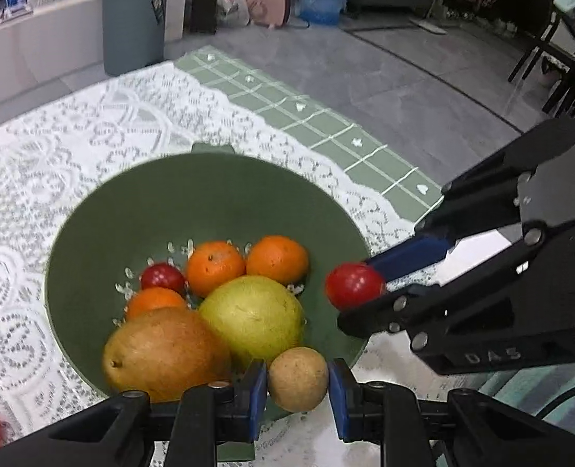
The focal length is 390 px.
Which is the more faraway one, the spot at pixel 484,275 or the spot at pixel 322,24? spot at pixel 322,24
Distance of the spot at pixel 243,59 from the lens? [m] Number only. 1.60
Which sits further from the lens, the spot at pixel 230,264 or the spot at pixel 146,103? spot at pixel 146,103
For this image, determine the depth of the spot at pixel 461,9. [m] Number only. 3.68
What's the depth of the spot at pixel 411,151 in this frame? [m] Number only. 1.31
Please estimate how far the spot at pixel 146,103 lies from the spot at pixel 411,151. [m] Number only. 1.05
